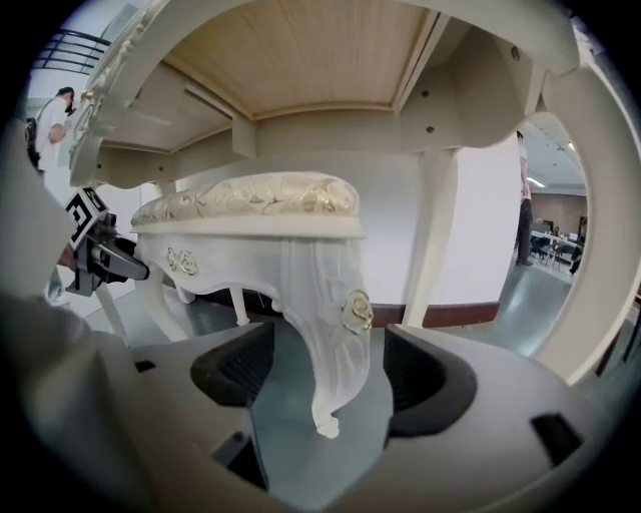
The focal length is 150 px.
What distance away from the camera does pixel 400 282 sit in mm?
457

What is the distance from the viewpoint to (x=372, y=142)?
311 mm

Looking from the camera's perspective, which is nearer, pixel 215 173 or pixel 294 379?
pixel 294 379

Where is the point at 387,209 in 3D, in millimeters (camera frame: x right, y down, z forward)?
(179, -122, 396)

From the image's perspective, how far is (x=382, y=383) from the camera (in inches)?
11.93

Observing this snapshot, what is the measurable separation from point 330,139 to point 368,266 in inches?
14.68

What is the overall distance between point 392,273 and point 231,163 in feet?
1.995

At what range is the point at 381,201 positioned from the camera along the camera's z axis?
39.1 centimetres

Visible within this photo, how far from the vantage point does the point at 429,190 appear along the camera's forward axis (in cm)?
31.7

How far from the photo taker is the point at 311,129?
0.314 m

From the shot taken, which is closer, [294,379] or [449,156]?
[449,156]

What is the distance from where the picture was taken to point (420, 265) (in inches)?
14.62

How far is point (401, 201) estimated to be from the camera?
0.379 metres

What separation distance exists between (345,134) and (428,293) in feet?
1.532

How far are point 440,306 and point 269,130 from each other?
765mm

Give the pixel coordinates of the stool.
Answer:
[250, 199]

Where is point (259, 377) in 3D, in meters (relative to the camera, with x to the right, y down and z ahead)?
(-0.035, 0.070, 0.067)

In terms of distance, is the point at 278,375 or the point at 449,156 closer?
the point at 449,156
